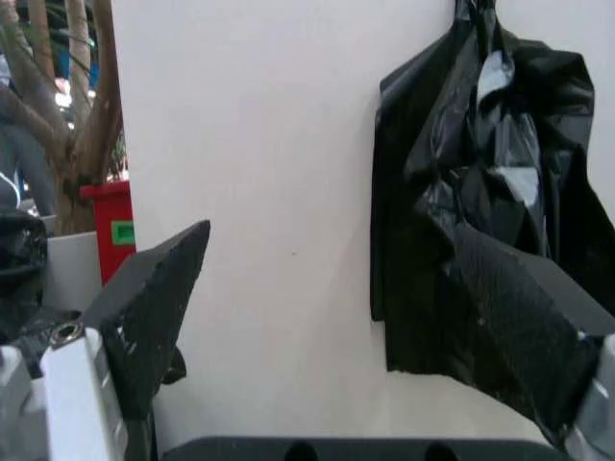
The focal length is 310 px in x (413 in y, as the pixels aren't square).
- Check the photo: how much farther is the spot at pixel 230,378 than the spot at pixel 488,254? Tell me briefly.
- It's 47.2 centimeters farther away.
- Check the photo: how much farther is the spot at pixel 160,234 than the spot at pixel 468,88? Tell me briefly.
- It's 9.1 centimeters farther away.
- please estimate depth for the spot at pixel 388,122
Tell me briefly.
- About 46.7 centimeters from the camera.
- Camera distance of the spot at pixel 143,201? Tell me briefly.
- I'd say 52.5 centimeters.
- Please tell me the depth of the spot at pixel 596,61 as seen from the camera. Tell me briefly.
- The depth is 48.0 centimeters.
